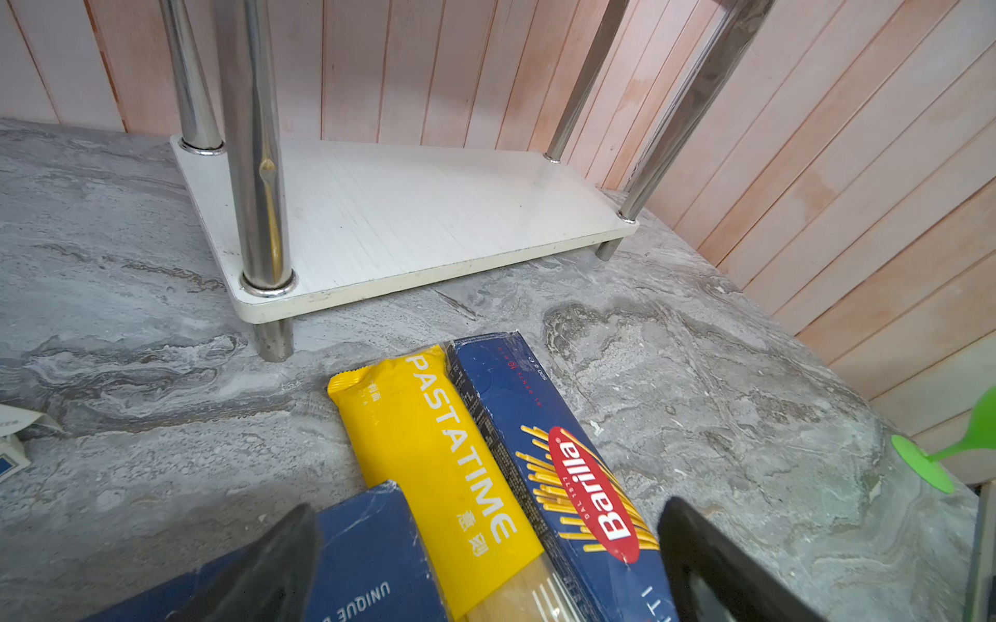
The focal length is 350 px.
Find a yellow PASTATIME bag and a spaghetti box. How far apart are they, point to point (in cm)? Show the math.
Yellow PASTATIME bag: pixel (416, 439), depth ~ 21.8 cm
Spaghetti box: pixel (603, 549), depth ~ 20.3 cm
Gap across the image ~ 12.5 cm
Depth gap = 21.8 - 20.3 = 1.5 cm
Straight-line distance = sqrt(gap across the image**2 + depth gap**2) = sqrt(12.5**2 + 1.5**2) = 12.6 cm
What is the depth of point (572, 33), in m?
0.562
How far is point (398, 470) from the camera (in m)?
0.204
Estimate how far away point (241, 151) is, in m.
0.159
